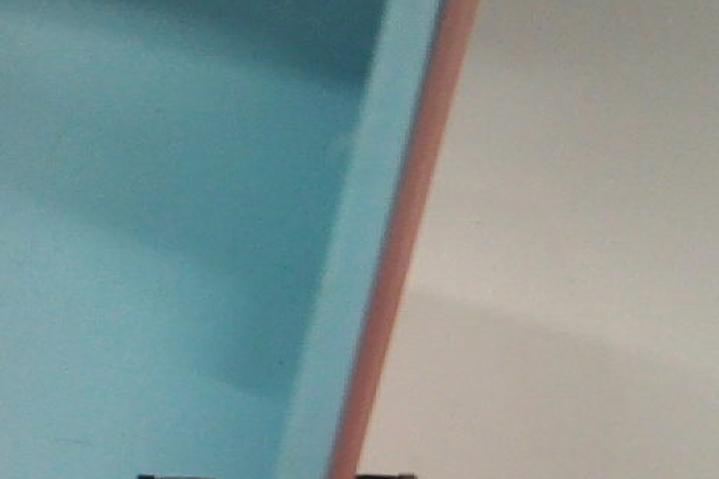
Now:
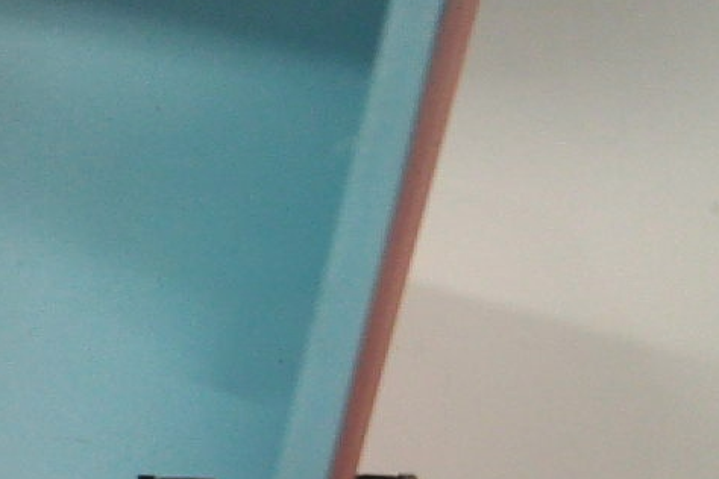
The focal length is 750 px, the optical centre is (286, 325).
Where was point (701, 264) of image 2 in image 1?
[701, 263]
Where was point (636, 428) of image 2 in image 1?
[636, 427]
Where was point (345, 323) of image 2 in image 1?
[343, 327]
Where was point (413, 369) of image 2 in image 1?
[412, 369]
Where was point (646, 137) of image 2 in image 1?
[646, 135]
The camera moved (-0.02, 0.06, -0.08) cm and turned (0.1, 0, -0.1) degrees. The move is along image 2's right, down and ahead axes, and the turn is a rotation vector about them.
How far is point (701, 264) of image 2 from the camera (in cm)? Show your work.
Same point in image 1: (701, 263)
Lens distortion: small
Corrected for the turn = (701, 263) rotated by (-0.1, 0, 0.1) degrees = (701, 265)
Shift in y = 265 − 264 = 1 px, too small to triangulate
Estimated depth ≈ 29.9 cm
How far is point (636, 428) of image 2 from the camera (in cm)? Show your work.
Same point in image 1: (636, 427)
Lens distortion: small
Corrected for the turn = (636, 427) rotated by (-0.1, 0, 0.1) degrees = (636, 429)
Shift in y = 429 − 428 = 1 px, too small to triangulate
Estimated depth ≈ 29.4 cm
